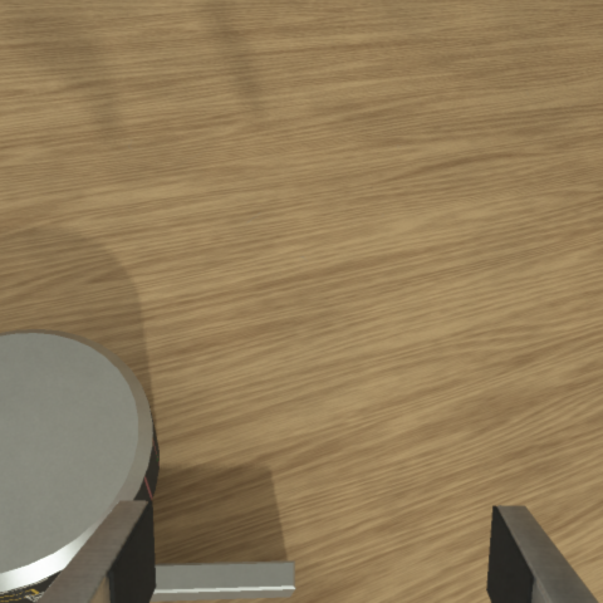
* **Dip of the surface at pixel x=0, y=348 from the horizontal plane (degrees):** 0
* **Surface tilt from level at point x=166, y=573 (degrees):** 0
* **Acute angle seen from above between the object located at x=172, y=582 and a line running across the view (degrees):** 1
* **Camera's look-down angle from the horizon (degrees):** 56
